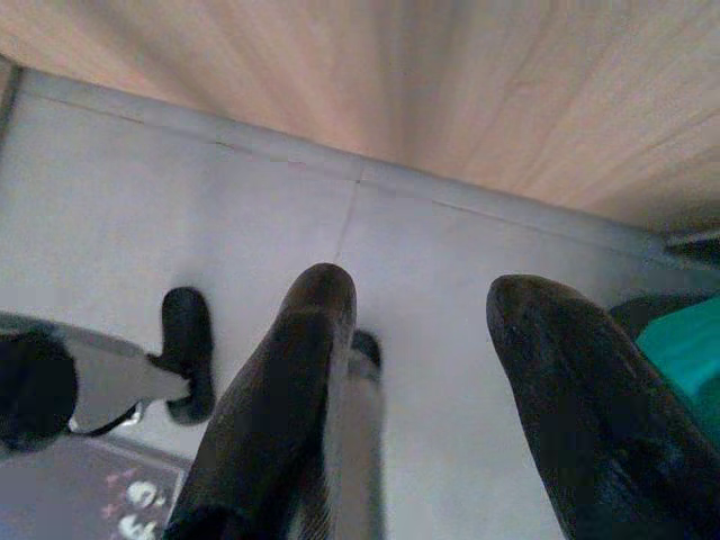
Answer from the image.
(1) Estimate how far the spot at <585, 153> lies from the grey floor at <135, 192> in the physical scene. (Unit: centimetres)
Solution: That's roughly 61.3 centimetres.
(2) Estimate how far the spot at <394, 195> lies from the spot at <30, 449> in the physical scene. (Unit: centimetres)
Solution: That's roughly 48.9 centimetres.
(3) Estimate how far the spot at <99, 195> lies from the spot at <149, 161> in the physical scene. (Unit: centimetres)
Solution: That's roughly 9.6 centimetres.
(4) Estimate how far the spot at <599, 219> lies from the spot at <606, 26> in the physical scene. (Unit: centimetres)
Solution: That's roughly 43.6 centimetres.
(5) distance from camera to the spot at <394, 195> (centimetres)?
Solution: Roughly 64.6 centimetres from the viewpoint.
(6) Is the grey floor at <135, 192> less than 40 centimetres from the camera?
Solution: No
